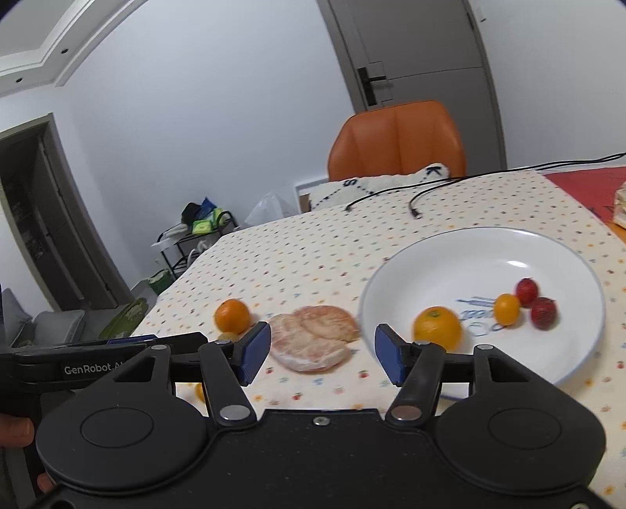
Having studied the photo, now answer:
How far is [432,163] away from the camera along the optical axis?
83.3 cm

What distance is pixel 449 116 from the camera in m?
0.75

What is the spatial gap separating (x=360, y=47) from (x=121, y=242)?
2.63 metres

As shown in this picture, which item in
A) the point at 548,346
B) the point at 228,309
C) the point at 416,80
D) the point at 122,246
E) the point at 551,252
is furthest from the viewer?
the point at 122,246

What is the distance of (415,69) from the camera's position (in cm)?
136.2

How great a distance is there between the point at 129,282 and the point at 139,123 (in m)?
1.53

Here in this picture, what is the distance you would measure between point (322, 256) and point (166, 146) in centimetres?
199.9

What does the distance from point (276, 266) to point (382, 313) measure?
23.7cm

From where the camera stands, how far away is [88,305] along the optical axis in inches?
101.86

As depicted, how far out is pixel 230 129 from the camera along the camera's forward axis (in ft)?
5.66

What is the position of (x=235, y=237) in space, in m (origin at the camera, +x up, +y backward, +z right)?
(0.046, -0.625, -0.190)

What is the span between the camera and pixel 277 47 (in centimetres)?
141.4

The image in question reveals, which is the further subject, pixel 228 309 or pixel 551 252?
pixel 228 309

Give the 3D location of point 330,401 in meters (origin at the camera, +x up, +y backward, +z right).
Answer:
(-0.110, -0.207, 0.007)

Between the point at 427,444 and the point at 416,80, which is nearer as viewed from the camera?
the point at 427,444

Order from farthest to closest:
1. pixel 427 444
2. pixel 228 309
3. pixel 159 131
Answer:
pixel 159 131 > pixel 228 309 > pixel 427 444

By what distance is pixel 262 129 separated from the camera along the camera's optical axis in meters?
1.70

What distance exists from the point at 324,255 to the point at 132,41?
7.909 ft

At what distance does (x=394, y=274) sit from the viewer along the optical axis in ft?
0.90

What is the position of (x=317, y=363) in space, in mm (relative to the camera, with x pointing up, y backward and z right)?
(-85, -229, -4)

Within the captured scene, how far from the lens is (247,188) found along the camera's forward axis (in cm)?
191.9

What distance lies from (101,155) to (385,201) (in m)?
2.62

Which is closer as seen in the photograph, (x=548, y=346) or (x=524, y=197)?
(x=548, y=346)
